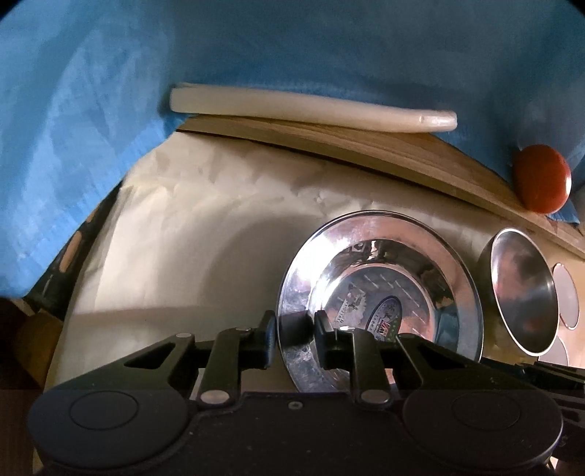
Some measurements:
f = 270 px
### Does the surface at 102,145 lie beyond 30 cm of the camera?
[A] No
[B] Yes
[A]

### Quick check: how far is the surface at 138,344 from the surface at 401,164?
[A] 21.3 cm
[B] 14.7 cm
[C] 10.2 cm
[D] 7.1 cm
[A]

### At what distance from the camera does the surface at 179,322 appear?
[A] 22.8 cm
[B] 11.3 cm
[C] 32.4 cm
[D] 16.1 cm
[D]

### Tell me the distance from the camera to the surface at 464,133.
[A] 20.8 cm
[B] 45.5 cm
[A]

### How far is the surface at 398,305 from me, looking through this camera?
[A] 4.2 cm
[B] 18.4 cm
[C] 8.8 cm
[B]

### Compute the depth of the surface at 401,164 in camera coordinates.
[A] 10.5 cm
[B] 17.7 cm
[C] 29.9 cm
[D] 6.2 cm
[B]

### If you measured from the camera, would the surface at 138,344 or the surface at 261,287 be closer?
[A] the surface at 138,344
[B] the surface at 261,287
[A]

